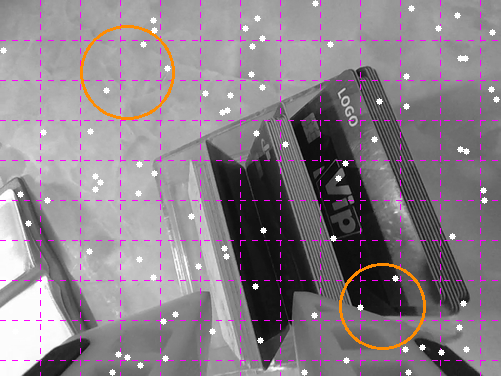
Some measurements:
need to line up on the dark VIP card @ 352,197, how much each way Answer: Shift it 38 millimetres to the right and 20 millimetres up.
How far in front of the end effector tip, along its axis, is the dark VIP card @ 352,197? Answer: Roughly 35 millimetres ahead of the tips.
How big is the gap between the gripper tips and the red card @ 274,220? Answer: The fingertips are 40 millimetres from the red card @ 274,220.
